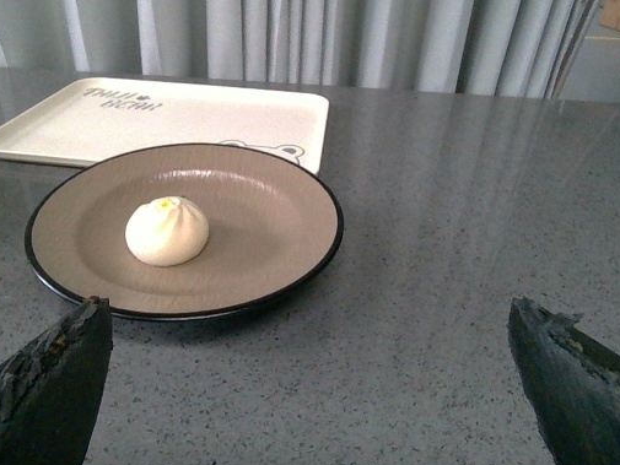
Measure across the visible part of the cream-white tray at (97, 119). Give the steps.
Actual span ≈ 38.4 cm
Edges: (11, 119), (325, 129)
Span in pixels = √((325 − 11)² + (129 − 119)²) = 314 px
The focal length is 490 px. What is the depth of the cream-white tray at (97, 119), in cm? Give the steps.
Depth = focal length × actual span ÷ span in pixels = 490 × 38.4 ÷ 314 = 59.9 cm
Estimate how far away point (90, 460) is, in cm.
23.9
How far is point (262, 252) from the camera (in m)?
0.350
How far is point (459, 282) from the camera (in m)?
0.361
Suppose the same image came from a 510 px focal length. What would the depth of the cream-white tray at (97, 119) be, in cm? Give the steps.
Depth = focal length × actual span ÷ span in pixels = 510 × 38.4 ÷ 314 = 62.4 cm
